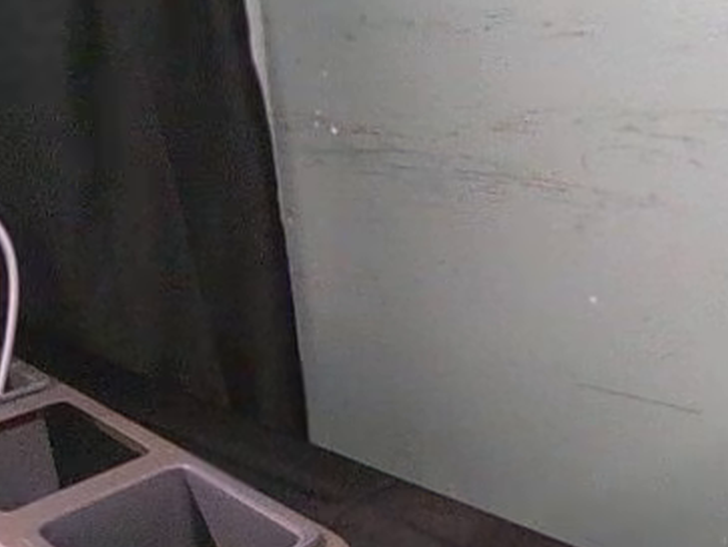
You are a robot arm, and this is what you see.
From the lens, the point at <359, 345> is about 38 inches away.
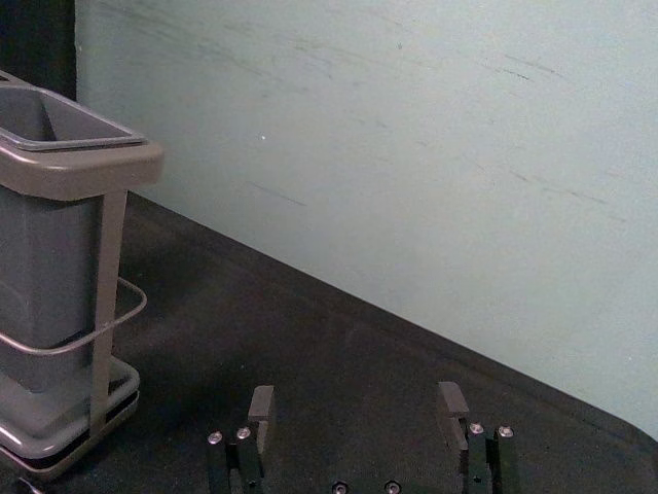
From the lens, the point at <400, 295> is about 30 inches away.
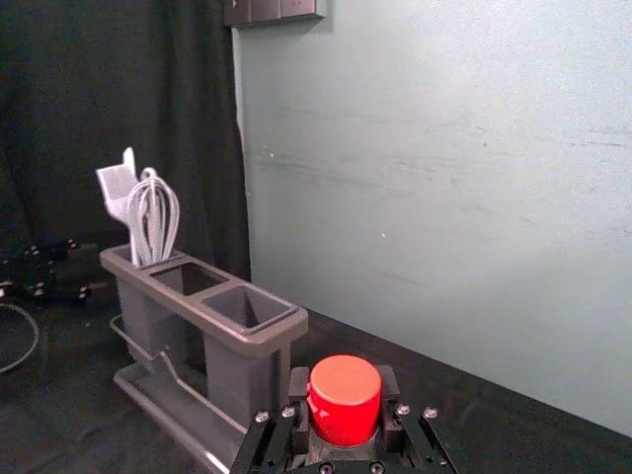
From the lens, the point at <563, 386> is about 28 inches away.
